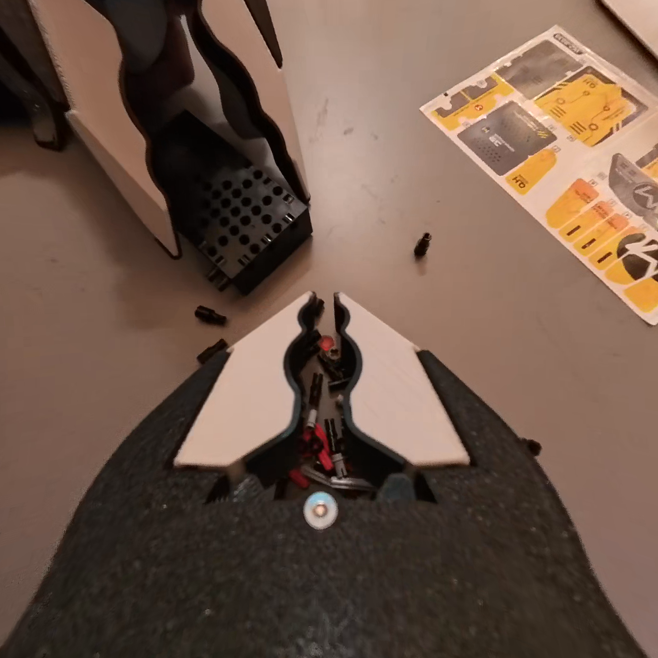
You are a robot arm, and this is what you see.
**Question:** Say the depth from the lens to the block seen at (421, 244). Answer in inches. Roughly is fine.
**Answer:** 7 inches

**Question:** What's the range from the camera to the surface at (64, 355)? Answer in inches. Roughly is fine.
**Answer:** 7 inches

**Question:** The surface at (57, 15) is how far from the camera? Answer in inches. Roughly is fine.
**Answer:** 4 inches

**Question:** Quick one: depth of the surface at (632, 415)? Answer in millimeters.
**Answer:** 147 millimeters

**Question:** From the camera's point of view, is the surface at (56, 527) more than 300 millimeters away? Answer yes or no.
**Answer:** no

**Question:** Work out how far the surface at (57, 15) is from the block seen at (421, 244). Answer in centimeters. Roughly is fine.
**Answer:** 18 centimeters

